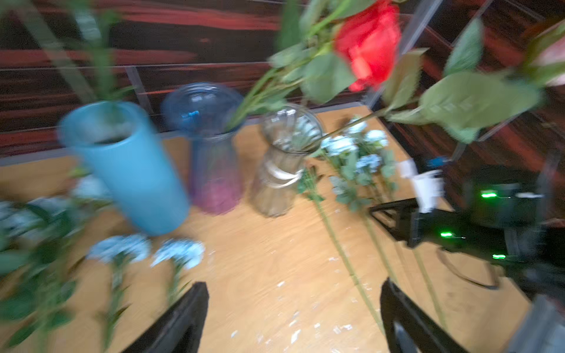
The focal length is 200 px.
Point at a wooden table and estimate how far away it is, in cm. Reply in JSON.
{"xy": [274, 260], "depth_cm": 38.9}
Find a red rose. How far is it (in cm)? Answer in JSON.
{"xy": [370, 42], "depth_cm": 16.3}
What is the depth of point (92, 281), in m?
0.305
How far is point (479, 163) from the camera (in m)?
0.544
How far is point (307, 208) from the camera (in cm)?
46.5
